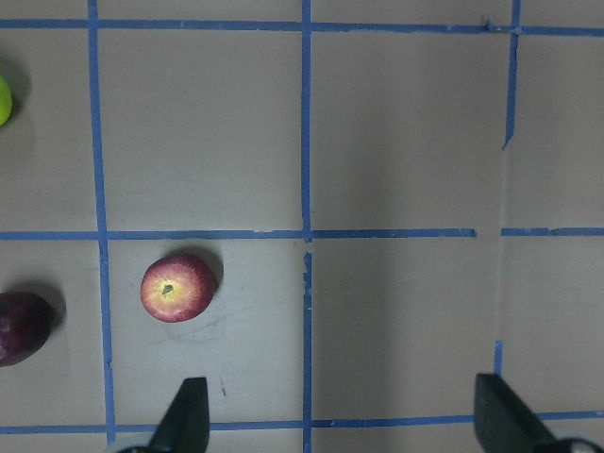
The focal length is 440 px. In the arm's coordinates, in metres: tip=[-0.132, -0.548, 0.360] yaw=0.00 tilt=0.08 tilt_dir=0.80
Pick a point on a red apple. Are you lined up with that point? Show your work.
Red apple: at (179, 282)
Where the gripper would land: (300, 259)
Error right in the image ≈ -0.129 m
Error up in the image ≈ -0.013 m
Image right, in the arm's axes = (cos(yaw), sin(yaw)) = (cos(0.00), sin(0.00)) = (1.000, 0.000)
Image up, in the arm's axes = (-sin(yaw), cos(yaw)) = (0.000, 1.000)
Move = error right × image right + error up × image up = -0.129 × (1.000, 0.000) + (-0.013) × (0.000, 1.000) = (-0.129, -0.013) m
Target = tip + move = (-0.132, -0.548) + (-0.129, -0.013) = (-0.261, -0.561) m
Distance to move = √((-0.129)² + (-0.013)²) = 0.130 m
Lined up (within 0.02 m)? 0.130 ≥ 0.02, so no
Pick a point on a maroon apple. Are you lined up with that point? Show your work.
Maroon apple: at (25, 315)
Where the gripper would land: (300, 259)
Error right in the image ≈ -0.296 m
Error up in the image ≈ -0.046 m
Image right, in the arm's axes = (cos(yaw), sin(yaw)) = (cos(0.00), sin(0.00)) = (1.000, 0.000)
Image up, in the arm's axes = (-sin(yaw), cos(yaw)) = (0.000, 1.000)
Move = error right × image right + error up × image up = -0.296 × (1.000, 0.000) + (-0.046) × (0.000, 1.000) = (-0.296, -0.046) m
Target = tip + move = (-0.132, -0.548) + (-0.296, -0.046) = (-0.428, -0.594) m
Distance to move = √((-0.296)² + (-0.046)²) = 0.300 m
Lined up (within 0.02 m)? 0.300 ≥ 0.02, so no
